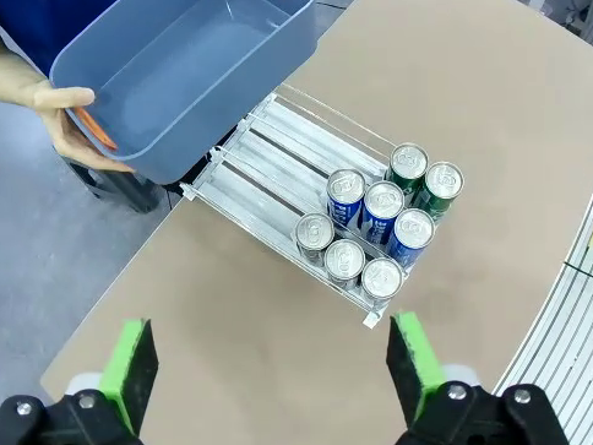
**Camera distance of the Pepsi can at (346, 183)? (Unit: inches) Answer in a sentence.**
The distance between the lens and the Pepsi can at (346, 183) is 22.3 in.

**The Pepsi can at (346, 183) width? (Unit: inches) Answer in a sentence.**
In reality, the Pepsi can at (346, 183) is 1.7 in wide.

